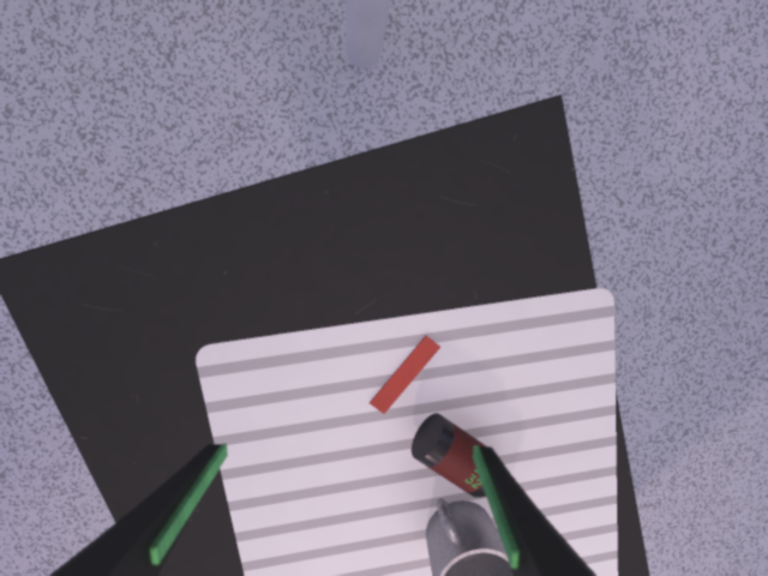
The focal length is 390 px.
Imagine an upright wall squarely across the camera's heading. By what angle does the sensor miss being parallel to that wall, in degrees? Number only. 79
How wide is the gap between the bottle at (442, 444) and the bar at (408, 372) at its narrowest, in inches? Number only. 1.6
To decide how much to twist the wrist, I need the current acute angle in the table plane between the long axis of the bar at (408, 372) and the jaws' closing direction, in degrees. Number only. 51
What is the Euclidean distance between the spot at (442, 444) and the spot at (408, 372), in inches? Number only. 3.1
